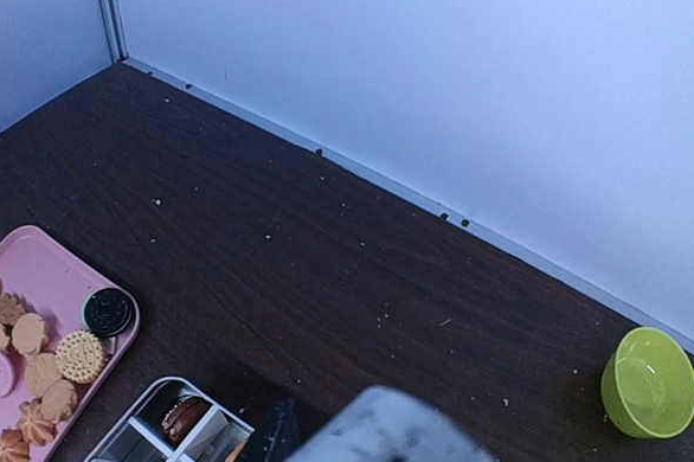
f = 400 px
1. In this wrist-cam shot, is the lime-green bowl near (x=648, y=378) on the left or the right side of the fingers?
right
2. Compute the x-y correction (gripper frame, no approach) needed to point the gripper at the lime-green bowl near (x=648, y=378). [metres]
0.312 m right, then 0.202 m down
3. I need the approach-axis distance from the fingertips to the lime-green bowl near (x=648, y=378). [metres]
0.146 m
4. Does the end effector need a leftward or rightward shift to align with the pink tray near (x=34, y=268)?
left
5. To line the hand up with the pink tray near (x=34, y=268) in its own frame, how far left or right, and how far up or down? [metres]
0.333 m left, then 0.112 m down
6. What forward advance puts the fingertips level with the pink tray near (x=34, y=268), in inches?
8.5 in
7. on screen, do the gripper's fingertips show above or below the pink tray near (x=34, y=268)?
below
